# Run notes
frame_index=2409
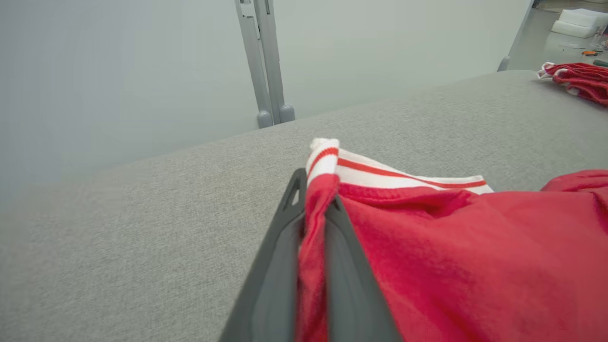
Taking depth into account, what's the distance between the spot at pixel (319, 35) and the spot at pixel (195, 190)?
About 51 centimeters.
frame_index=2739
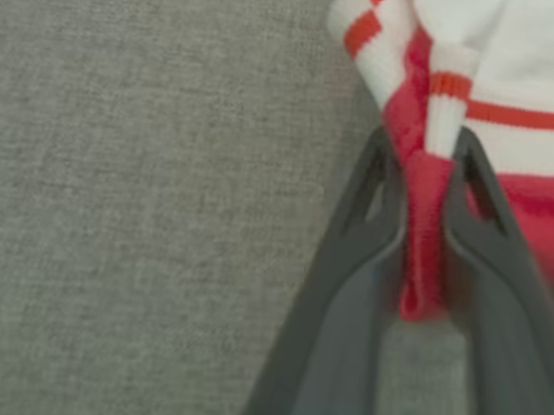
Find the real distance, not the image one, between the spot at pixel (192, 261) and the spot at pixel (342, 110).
About 5 centimeters.
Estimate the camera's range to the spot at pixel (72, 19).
About 16 centimeters.
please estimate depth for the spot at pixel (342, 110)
About 15 centimeters.
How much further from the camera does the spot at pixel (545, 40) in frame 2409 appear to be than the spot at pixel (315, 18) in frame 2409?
About 140 centimeters.
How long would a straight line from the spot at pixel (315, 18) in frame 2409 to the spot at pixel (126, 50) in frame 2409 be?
About 42 centimeters.
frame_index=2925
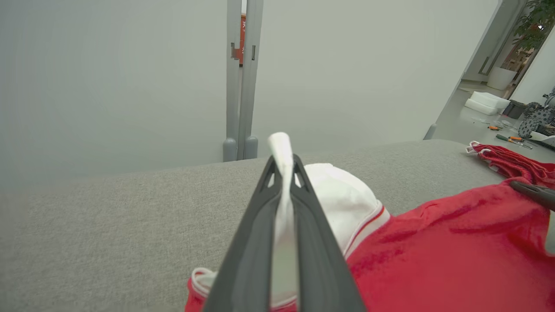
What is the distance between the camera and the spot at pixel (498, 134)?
About 192 centimeters.
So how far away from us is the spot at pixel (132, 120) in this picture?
About 50 centimeters.
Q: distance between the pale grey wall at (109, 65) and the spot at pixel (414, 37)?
About 89 centimeters.
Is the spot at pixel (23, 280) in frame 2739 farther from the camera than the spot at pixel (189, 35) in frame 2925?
No.
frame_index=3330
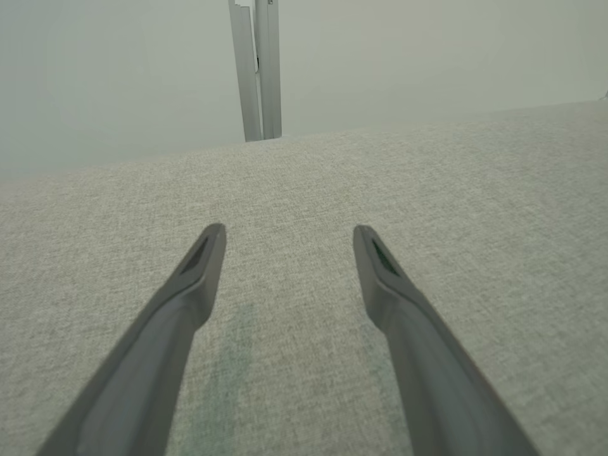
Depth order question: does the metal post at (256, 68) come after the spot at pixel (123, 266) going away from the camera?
Yes.
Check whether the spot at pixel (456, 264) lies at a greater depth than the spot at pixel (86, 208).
No.
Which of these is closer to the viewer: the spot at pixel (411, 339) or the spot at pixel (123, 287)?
The spot at pixel (411, 339).
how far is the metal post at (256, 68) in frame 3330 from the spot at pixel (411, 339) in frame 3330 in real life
About 57 centimeters.
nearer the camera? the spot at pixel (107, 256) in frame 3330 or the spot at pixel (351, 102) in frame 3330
The spot at pixel (107, 256) in frame 3330.
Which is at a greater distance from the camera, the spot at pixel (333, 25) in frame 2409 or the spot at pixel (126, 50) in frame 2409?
The spot at pixel (333, 25) in frame 2409.
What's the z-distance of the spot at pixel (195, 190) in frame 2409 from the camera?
About 24 centimeters.
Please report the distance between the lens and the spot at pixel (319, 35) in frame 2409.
About 58 centimeters.
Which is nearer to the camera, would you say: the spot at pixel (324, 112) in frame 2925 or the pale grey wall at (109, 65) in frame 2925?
The pale grey wall at (109, 65) in frame 2925.
